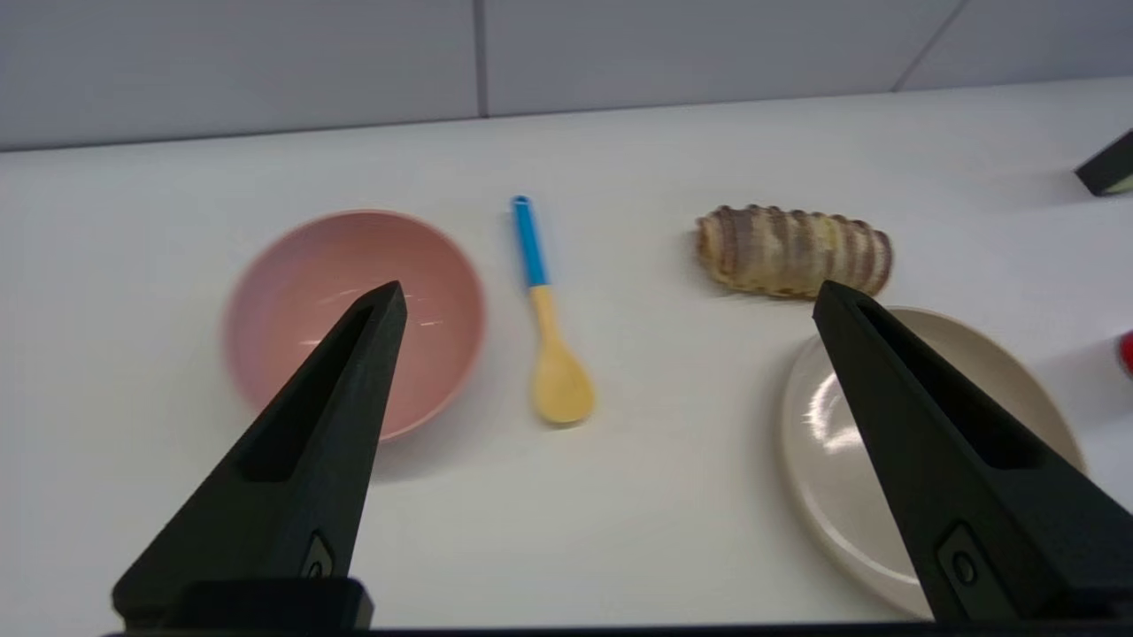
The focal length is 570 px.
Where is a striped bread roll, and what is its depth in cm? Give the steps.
Location: (773, 250)
Edges: (697, 241), (891, 266)
Size in the image = sqrt((891 - 697)^2 + (266 - 241)^2) = 196 px
Actual size: about 15.0 cm
Depth = focal length * actual size / size in the image = 570 * 15.0 / 196 = 43.6 cm
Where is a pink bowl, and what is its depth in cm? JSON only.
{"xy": [359, 249], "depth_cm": 38.2}
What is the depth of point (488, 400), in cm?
39.8
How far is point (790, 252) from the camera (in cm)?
42.9
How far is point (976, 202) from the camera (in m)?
0.525
